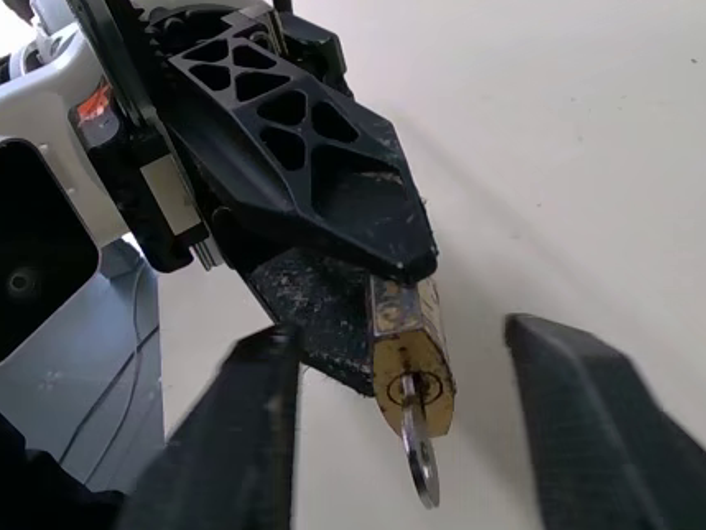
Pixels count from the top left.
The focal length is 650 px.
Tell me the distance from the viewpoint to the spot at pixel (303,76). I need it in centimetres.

12.1

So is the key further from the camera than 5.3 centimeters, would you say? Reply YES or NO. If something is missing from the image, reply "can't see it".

YES

